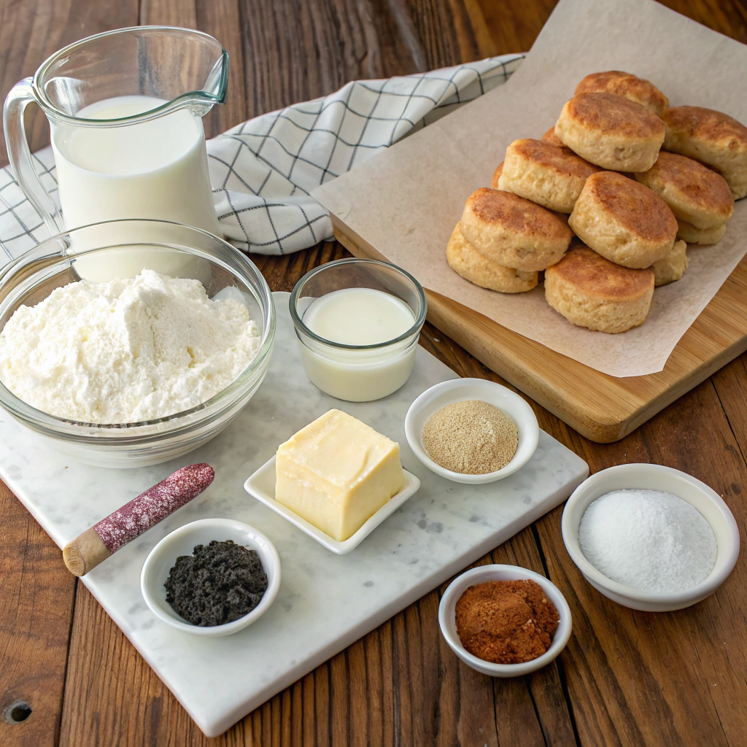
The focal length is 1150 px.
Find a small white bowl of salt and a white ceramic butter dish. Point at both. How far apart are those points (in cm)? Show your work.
Small white bowl of salt: pixel (651, 535), depth ≈ 58.4 cm
White ceramic butter dish: pixel (268, 497), depth ≈ 61.2 cm
Gap in the image plane ≈ 19.8 cm
Depth gap = 61.2 - 58.4 = 2.8 cm
Distance = √(gap in the image plane² + depth gap²) = √(19.8² + 2.8²) = 20.0 cm
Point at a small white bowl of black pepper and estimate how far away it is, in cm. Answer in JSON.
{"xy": [211, 577], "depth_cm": 57.1}
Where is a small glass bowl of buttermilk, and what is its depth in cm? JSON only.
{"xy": [358, 327], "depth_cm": 70.2}
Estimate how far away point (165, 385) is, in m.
0.614
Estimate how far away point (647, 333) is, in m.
0.731
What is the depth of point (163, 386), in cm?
61.4
